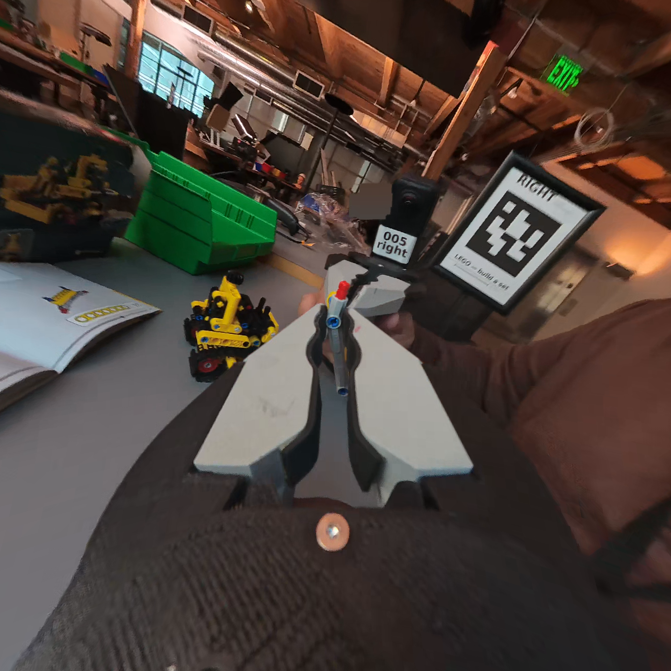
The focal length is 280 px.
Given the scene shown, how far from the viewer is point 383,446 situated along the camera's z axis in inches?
2.70

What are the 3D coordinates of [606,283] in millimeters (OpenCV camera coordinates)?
(4121, -788, 4276)

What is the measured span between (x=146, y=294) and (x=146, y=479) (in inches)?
11.40

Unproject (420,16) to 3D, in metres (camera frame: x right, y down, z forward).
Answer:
(0.886, -3.301, 2.917)

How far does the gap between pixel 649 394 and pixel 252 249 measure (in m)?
0.496

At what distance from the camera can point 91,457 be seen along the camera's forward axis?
0.146 m

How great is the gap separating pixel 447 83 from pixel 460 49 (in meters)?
0.283

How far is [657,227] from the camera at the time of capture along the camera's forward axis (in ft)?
13.195

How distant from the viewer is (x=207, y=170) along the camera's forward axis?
10.927 ft

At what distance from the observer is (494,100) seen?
3390 mm

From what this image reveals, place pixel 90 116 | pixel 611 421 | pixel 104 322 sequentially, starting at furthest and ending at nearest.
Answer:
pixel 90 116 > pixel 611 421 > pixel 104 322

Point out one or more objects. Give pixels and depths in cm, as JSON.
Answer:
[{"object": "grey beam", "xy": [337, 348], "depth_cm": 13.9}]

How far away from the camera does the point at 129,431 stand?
0.545 feet

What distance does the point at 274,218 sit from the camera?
0.520m

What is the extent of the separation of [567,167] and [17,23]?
307.80 inches

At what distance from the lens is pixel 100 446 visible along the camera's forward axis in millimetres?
153

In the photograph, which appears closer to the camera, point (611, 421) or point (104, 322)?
point (104, 322)

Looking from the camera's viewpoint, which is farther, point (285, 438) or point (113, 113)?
point (113, 113)
